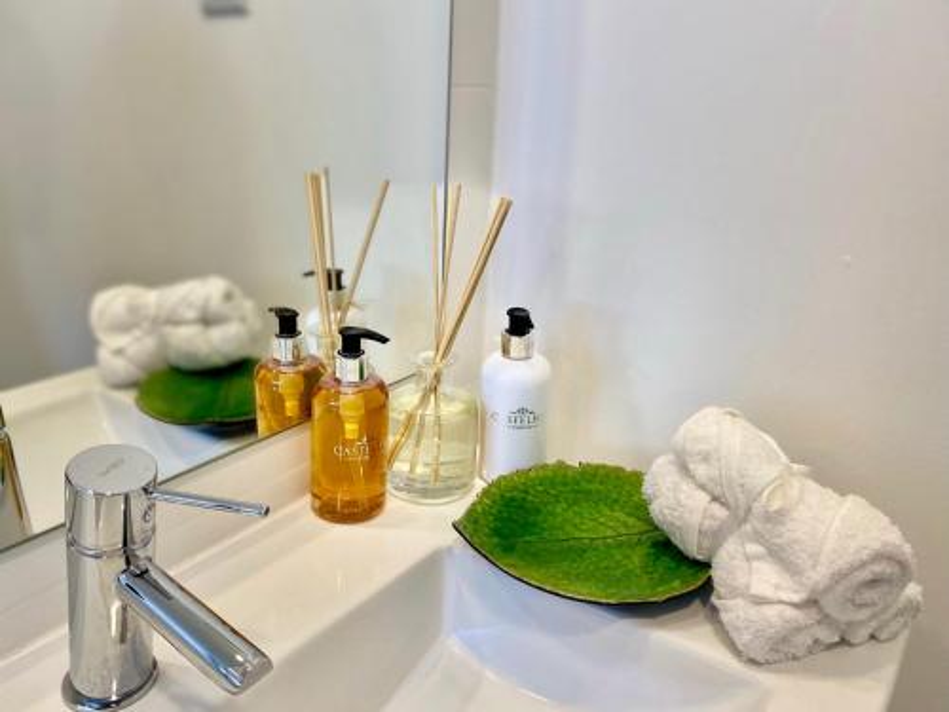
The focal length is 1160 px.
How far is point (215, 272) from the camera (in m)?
1.108
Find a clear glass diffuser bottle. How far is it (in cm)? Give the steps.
Pixel: (433, 435)
Opposite edges: (431, 354), (433, 502)
Size in pixels = √((433 - 431)² + (502 - 354)²) = 148 px
Actual size ≈ 14.1 cm
Distance = focal length · actual size / size in pixels = 1160 · 14.1 / 148 = 110.5 cm
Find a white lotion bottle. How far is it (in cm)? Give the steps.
Pixel: (515, 399)
Opposite edges: (509, 471), (521, 308)
Size in pixels = √((521 - 509)² + (471 - 308)²) = 163 px
Actual size ≈ 15.3 cm
Distance = focal length · actual size / size in pixels = 1160 · 15.3 / 163 = 108.9 cm
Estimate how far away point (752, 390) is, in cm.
105.6
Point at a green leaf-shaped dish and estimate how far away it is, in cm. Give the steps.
Pixel: (579, 534)
Opposite edges: (473, 504), (708, 574)
Size in pixels = √((708 - 473)² + (574 - 504)²) = 245 px
Actual size ≈ 21.7 cm
Distance = focal length · actual size / size in pixels = 1160 · 21.7 / 245 = 102.7 cm
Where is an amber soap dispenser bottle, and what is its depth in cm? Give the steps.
Pixel: (350, 435)
Opposite edges: (344, 521), (355, 327)
Size in pixels = √((355 - 344)² + (521 - 327)²) = 194 px
Actual size ≈ 17.3 cm
Distance = focal length · actual size / size in pixels = 1160 · 17.3 / 194 = 103.4 cm
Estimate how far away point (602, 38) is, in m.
1.066
